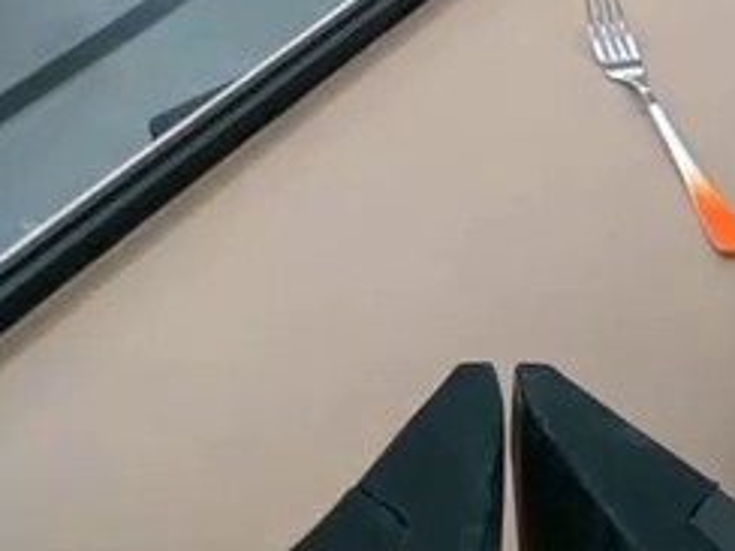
Depth check: is the spot at pixel [248, 242] in front of the spot at pixel [182, 43] from the camera's point of view? Return JSON. -> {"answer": true}
Depth check: is the spot at pixel [97, 88] in front of the spot at pixel [302, 311] from the camera's point of view? Return JSON. -> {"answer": false}
Depth check: is the spot at pixel [146, 474] in front of the spot at pixel [417, 507] from the camera's point of view? Return JSON. -> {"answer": false}
Distance between the spot at pixel [1, 143] and the spot at pixel [97, 88] please
Use cm. Return JSON. -> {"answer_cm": 23.1}
What's the range from the camera to the spot at pixel [1, 143]? Use cm. Return JSON. -> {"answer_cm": 204.8}
Give an estimate of the distance between the spot at pixel [248, 242] and the spot at pixel [417, 507]. Use cm. Return JSON. -> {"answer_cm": 44.1}
